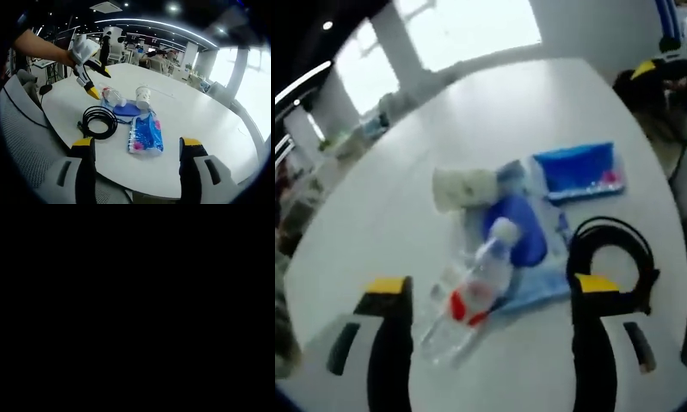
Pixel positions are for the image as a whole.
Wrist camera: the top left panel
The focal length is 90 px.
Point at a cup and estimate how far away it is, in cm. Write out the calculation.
Location: (143, 97)
Edges: (143, 86), (143, 110)
Span in the image = 110 - 86 = 24 px
Actual span ~ 10.4 cm
Distance from the camera = focal length * actual span / span in the image = 90 * 10.4 / 24 = 39.0 cm
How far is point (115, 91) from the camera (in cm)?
35.7
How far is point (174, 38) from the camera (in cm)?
421.8
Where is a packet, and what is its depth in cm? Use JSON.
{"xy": [145, 132], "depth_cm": 26.3}
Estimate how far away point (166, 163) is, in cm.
20.2
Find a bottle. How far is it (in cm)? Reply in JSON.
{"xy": [110, 95], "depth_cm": 35.3}
